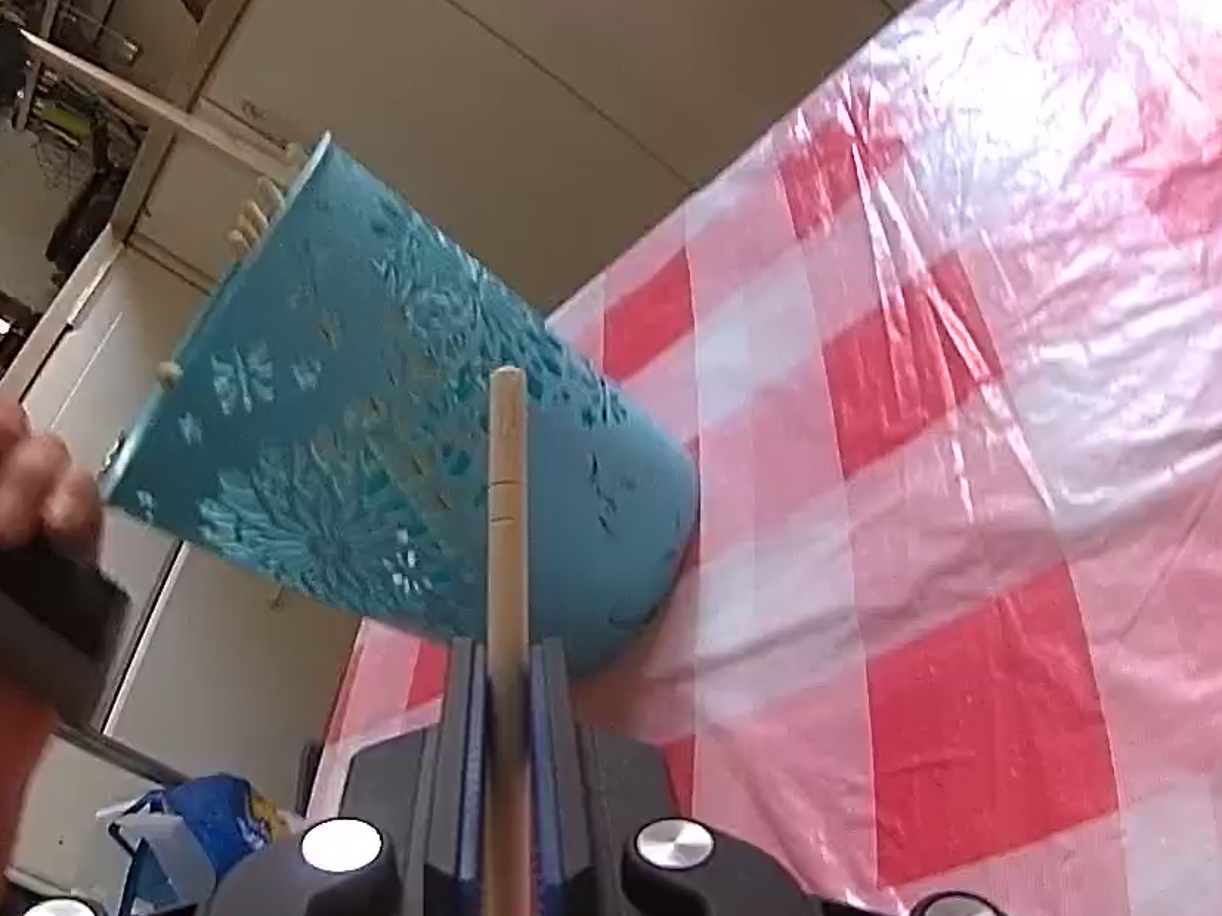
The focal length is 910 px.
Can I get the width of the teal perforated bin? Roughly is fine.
4 inches
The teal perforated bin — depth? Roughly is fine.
9 inches
